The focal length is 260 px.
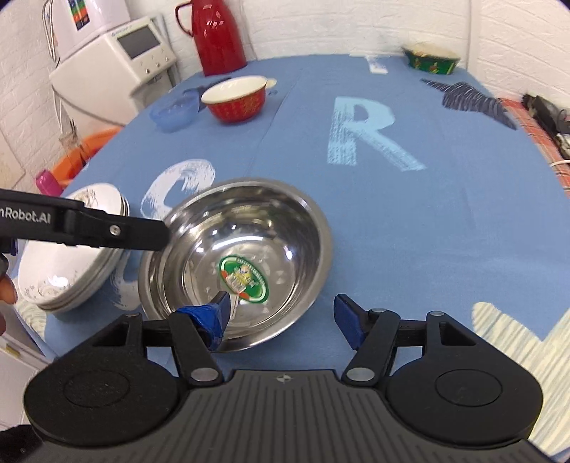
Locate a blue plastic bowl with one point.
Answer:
[175,110]

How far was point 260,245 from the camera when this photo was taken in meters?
0.230

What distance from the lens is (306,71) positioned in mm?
552

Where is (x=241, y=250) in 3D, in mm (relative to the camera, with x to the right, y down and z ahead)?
(-39, 16, 232)

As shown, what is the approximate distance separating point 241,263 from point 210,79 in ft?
2.138

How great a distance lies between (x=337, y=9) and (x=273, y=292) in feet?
2.527

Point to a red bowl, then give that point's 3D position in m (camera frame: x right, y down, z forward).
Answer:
(236, 99), at (-0.071, -0.194, 0.351)

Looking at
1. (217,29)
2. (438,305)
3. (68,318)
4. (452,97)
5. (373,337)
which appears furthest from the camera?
(217,29)

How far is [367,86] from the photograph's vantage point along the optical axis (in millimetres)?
449

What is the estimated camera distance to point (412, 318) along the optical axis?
0.172 m

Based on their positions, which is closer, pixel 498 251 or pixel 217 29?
pixel 498 251

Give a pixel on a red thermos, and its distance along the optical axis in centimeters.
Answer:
[217, 32], 57.5 centimeters

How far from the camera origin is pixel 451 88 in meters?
0.422

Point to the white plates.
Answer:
(64, 263)

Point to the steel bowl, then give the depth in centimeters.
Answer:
[249,228], 23.3 centimeters

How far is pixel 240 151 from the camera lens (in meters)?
0.345

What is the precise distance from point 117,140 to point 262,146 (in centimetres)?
39.8

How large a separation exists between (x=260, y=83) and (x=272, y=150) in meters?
0.158

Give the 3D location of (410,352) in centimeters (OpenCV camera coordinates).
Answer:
(8.0, 7.6, 14.4)

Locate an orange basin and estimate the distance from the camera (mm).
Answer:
[78, 150], 660 mm

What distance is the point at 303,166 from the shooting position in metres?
0.301

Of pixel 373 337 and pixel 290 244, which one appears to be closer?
pixel 373 337

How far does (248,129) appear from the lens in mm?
384
